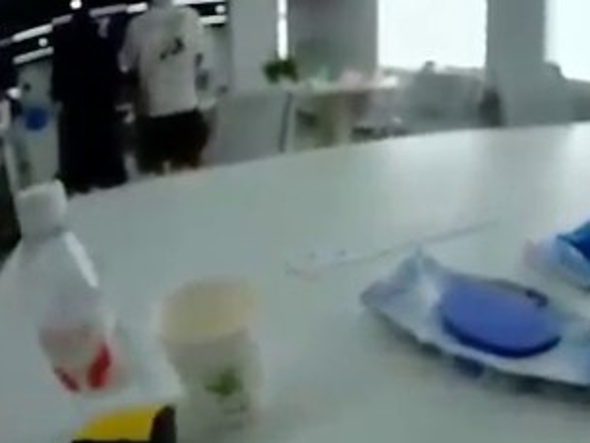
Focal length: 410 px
How far back from the lens is the spot at (368, 20) in meters? Tell me briefly.
Answer:
In camera coordinates, the spot at (368, 20) has a depth of 4.47 meters.
How far back from the lens is the person at (173, 74) in meters? Tell me briefly.
Answer:
In camera coordinates, the person at (173, 74) has a depth of 2.34 meters.
How far back from the lens is the paper cup at (213, 347) in meters? Tell me briefly.
Answer:
In camera coordinates, the paper cup at (213, 347) has a depth of 0.22 meters.
How far back from the lens is the spot at (171, 120) in meters? Tell me briefly.
Answer:
In camera coordinates, the spot at (171, 120) has a depth of 2.39 meters.
How far back from the lens is the spot at (105, 324) in meters? Tell me briefly.
Answer:
In camera coordinates, the spot at (105, 324) has a depth of 0.21 meters.
How far back from the lens is the spot at (385, 134) in meters? Tell me briefly.
Answer:
In camera coordinates, the spot at (385, 134) has a depth of 2.62 meters.
What is the depth value of the spot at (414, 12) in meters? Tell me briefly.
Answer:
From the lens, the spot at (414, 12) is about 3.69 meters away.
Estimate the camera's range to the red label at (93, 366). [meters] Tell me briefly.
Answer:
In camera coordinates, the red label at (93, 366) has a depth of 0.20 meters.
